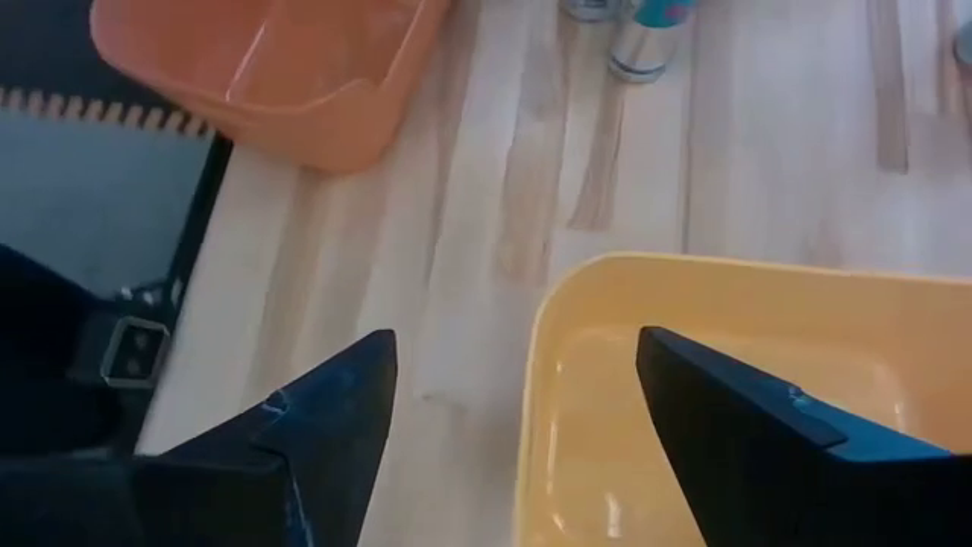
If I slice the image with a vertical cut through the gripper, which piece, left or right, would not contain the silver-blue soda can at (646, 40)?
A) right
B) left

B

To line up the gripper with the silver-blue soda can at (646, 40), which way, right or left, should the gripper be moved in the camera's view?
A) right
B) left

A

